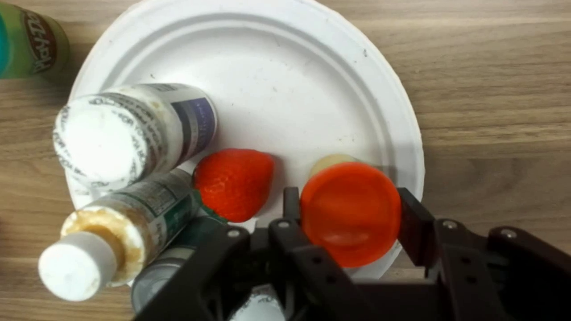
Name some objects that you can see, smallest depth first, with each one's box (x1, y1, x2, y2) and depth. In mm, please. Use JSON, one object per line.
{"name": "white capped bottle", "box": [53, 84, 218, 194], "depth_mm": 128}
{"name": "white capped bottle", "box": [38, 169, 201, 301], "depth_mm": 139}
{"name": "red strawberry", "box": [194, 149, 274, 222], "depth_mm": 174}
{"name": "green Play-Doh can", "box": [0, 3, 70, 78], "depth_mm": 177}
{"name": "white paper plate", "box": [70, 0, 424, 222], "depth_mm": 195}

